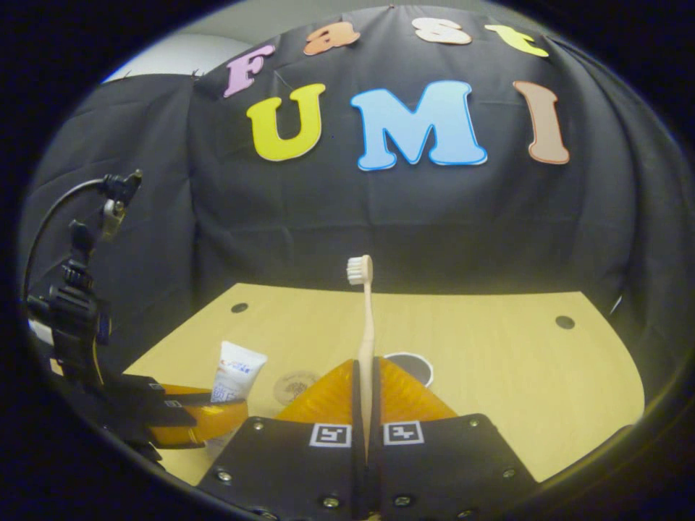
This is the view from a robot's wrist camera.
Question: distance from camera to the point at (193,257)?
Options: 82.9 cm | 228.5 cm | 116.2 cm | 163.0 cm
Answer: 82.9 cm

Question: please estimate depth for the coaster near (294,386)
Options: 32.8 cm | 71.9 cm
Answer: 32.8 cm

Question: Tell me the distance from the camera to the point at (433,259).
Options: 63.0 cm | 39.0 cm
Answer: 63.0 cm

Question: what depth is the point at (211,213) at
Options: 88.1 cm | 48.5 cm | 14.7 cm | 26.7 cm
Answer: 88.1 cm

